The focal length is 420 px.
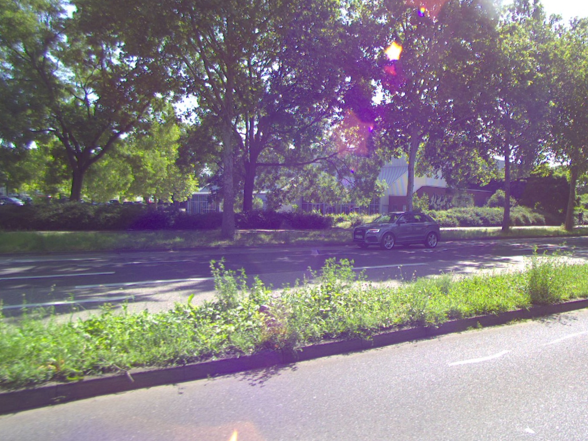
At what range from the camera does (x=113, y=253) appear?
1445 cm

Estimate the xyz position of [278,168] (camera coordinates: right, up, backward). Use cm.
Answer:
(-120, 408, -3477)

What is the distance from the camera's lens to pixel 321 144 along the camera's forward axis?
34.3m

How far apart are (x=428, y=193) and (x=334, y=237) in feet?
89.8

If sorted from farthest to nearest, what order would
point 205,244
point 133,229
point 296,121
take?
point 296,121, point 133,229, point 205,244

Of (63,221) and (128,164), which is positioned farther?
(128,164)

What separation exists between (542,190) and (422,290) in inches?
2050

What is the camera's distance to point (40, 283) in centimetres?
850

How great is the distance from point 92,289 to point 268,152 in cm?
3065

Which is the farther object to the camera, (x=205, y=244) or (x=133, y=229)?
(x=133, y=229)

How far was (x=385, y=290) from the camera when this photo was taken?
22.5ft

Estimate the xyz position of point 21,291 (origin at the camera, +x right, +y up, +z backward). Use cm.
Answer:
(-461, -116, -769)

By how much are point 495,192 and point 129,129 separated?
1609 inches

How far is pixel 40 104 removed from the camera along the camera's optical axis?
22.9 m

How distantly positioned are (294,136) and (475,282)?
2150 centimetres

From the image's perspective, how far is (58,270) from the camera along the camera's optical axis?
10259mm

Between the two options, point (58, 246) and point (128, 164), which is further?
point (128, 164)

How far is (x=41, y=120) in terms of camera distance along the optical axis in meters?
27.4

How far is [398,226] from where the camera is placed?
17.8 metres

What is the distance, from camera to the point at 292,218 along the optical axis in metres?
29.6

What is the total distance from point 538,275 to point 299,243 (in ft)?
42.0

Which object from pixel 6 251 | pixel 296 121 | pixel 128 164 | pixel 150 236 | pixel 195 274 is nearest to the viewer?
pixel 195 274

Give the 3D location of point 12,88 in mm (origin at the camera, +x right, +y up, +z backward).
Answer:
(-14019, 6363, -22496)
